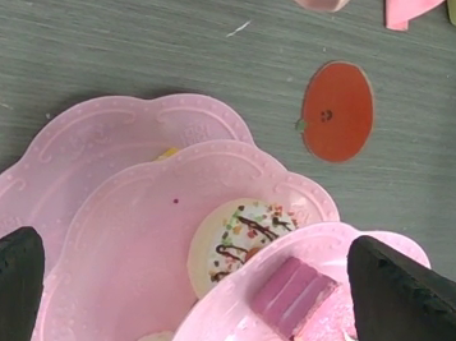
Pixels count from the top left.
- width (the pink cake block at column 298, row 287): 2.6 centimeters.
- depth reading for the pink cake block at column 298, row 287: 19.9 centimeters.
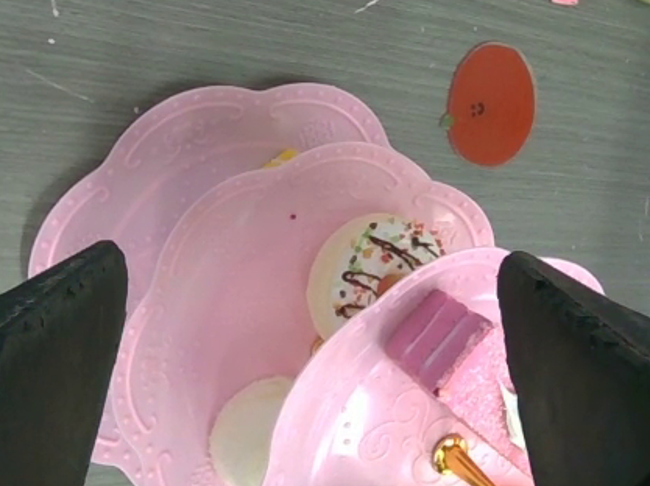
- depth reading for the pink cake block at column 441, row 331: 19.7 centimeters.
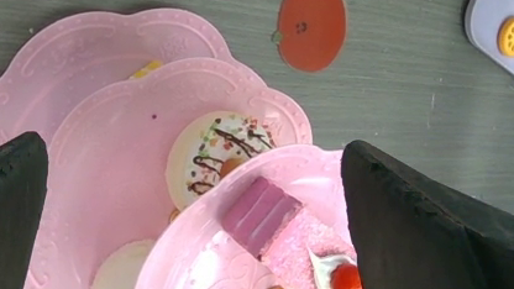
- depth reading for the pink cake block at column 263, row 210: 20.4 centimeters.
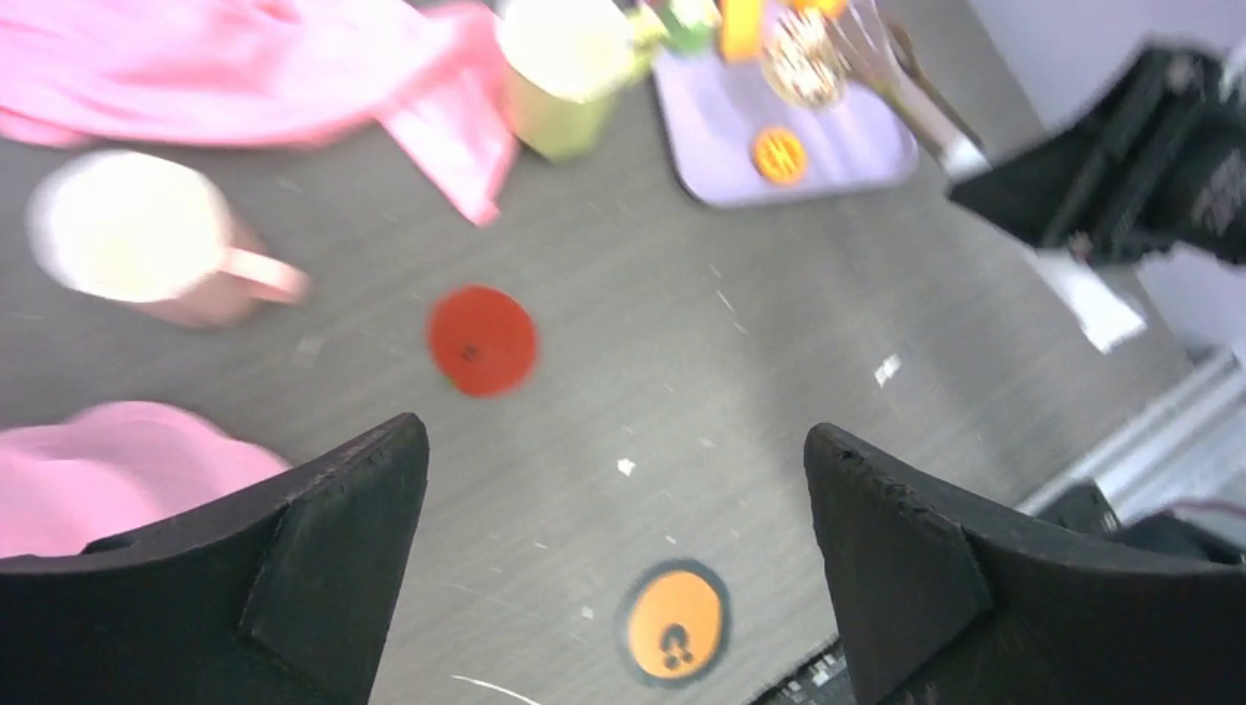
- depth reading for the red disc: 47.2 centimeters.
